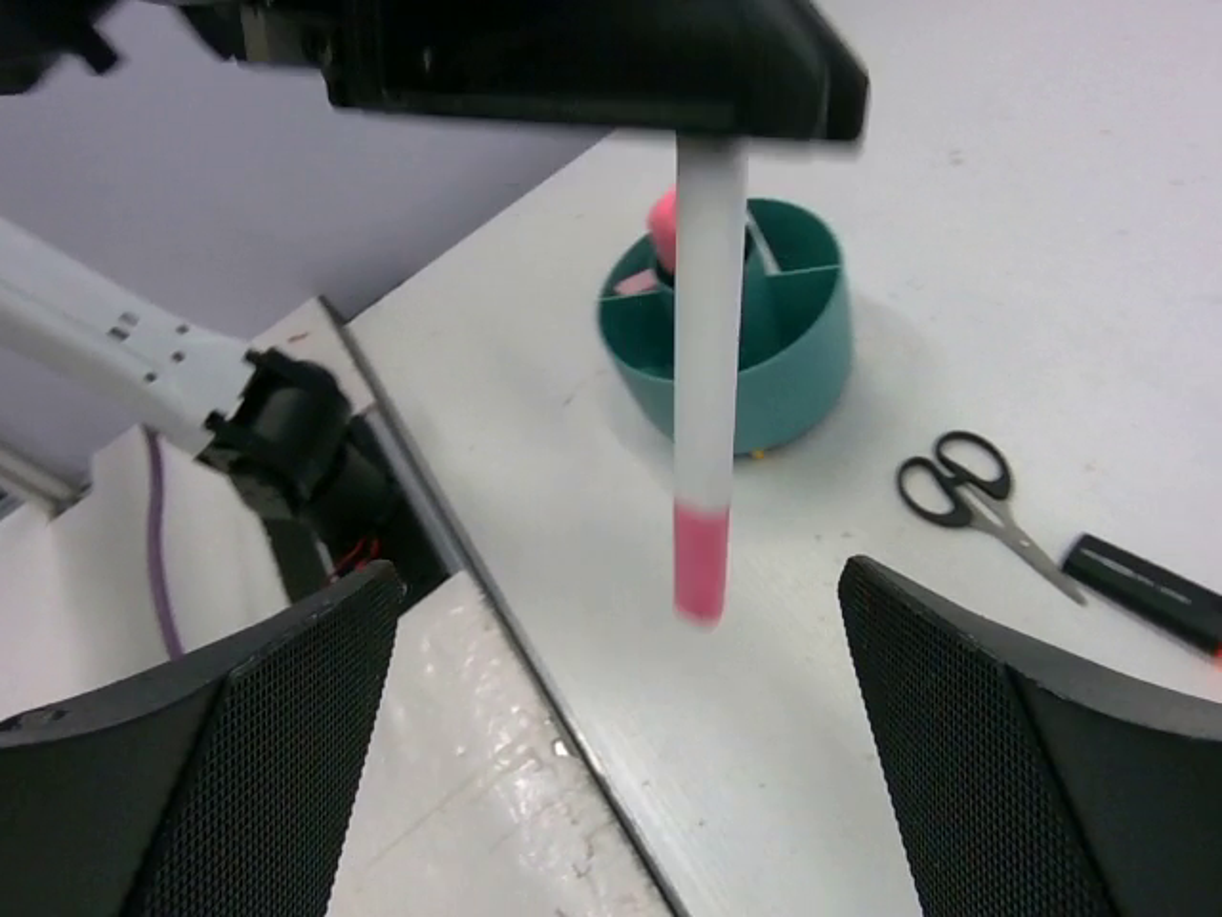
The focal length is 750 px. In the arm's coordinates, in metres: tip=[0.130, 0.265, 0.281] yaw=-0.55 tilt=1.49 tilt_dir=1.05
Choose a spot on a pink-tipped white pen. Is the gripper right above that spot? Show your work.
Pink-tipped white pen: at (711, 163)
Where the gripper would land: (819, 812)
Gap right in the image ~ 0.036 m (as if seen from straight overhead; perspective puts the point's pixel left of the landing spot)
Gap up in the image ~ 0.039 m
Image right, in the arm's axes = (cos(yaw), sin(yaw)) = (cos(-0.55), sin(-0.55)) = (0.853, -0.523)
Image up, in the arm's axes = (-sin(yaw), cos(yaw)) = (0.523, 0.853)
Move = gap right * image right + gap up * image up = 0.036 * (0.853, -0.523) + 0.039 * (0.523, 0.853) = (0.051, 0.014) m
New position = tip + move = (0.130, 0.265) + (0.051, 0.014) = (0.181, 0.279) m
Distance to move = sqrt(0.051**2 + 0.014**2) = 0.053 m
Lined up (within 0.02 m)? 0.053 >= 0.02, so no
